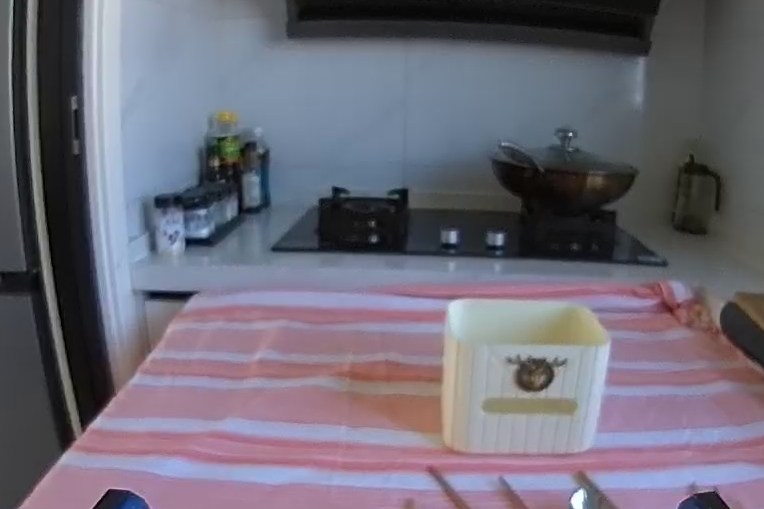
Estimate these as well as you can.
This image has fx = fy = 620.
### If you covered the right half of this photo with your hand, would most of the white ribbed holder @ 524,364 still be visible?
no

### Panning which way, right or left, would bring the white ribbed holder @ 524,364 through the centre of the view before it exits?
right

